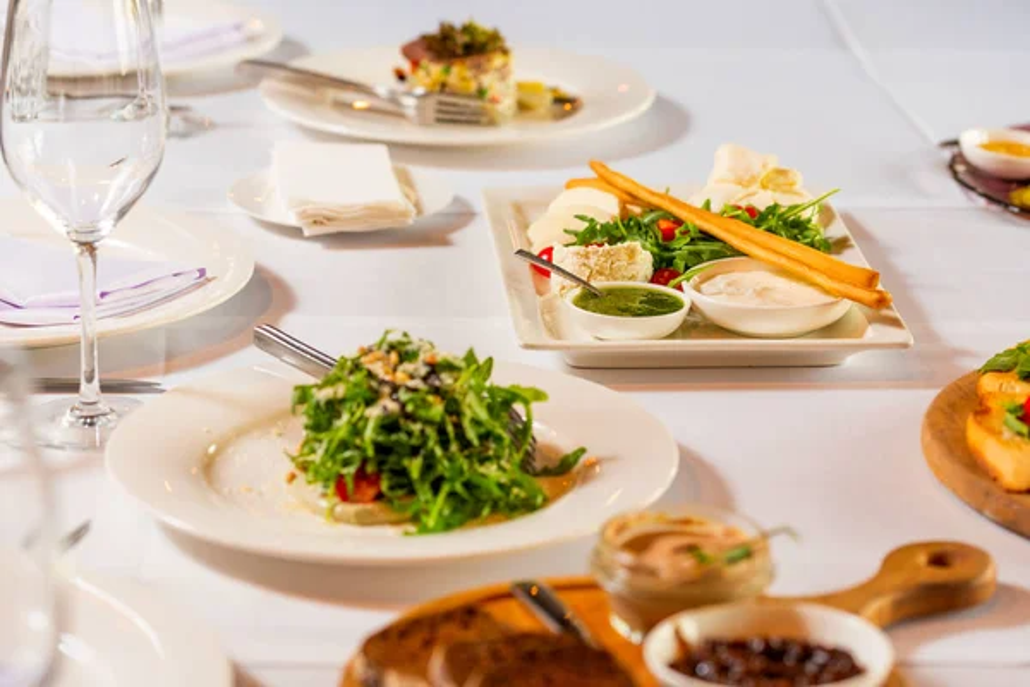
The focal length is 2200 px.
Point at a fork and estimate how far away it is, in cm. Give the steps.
Pixel: (327, 363)
Edge pixels: (254, 335), (536, 449)
Apparent size = √((536 − 254)² + (449 − 335)²) = 304 px
Actual size ≈ 16.1 cm
Depth = focal length × actual size / apparent size = 2200 × 16.1 / 304 = 116.5 cm
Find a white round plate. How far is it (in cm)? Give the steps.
Pixel: (256, 507)
Edge pixels: (107, 466), (673, 471)
Apparent size = √((673 − 107)² + (471 − 466)²) = 566 px
Actual size ≈ 27.7 cm
Depth = focal length × actual size / apparent size = 2200 × 27.7 / 566 = 107.7 cm
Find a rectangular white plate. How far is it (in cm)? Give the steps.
Pixel: (696, 330)
Edge pixels: (503, 279), (905, 347)
Apparent size = √((905 − 503)² + (347 − 279)²) = 408 px
Actual size ≈ 23.5 cm
Depth = focal length × actual size / apparent size = 2200 × 23.5 / 408 = 126.7 cm
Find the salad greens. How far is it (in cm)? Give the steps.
Pixel: (421, 435)
Edge pixels: (294, 407), (569, 469)
Apparent size = √((569 − 294)² + (469 − 407)²) = 282 px
Actual size ≈ 13.4 cm
Depth = focal length × actual size / apparent size = 2200 × 13.4 / 282 = 104.5 cm
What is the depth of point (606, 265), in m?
1.313
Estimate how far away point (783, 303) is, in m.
1.291
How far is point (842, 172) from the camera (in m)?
1.665
